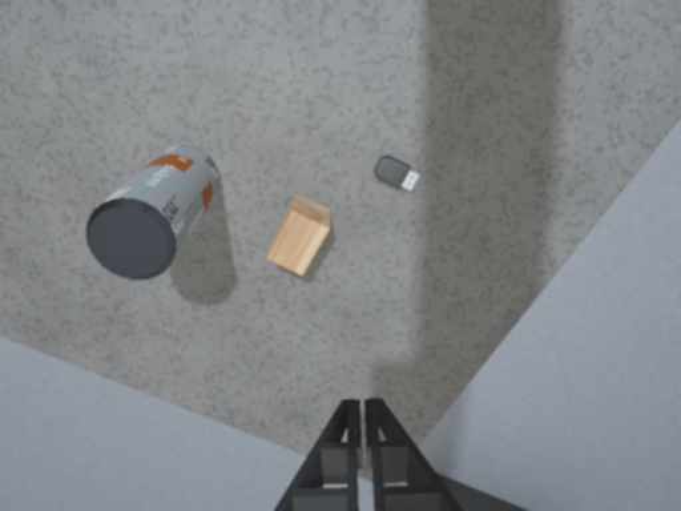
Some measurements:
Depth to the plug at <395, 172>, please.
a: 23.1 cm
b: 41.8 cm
b
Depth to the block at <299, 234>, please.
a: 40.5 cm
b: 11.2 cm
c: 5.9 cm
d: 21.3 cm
a
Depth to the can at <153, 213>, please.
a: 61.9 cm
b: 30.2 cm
b
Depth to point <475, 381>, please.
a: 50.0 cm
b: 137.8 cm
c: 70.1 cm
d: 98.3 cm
b
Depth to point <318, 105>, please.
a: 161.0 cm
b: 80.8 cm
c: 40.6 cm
c
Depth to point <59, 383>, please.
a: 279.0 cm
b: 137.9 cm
b
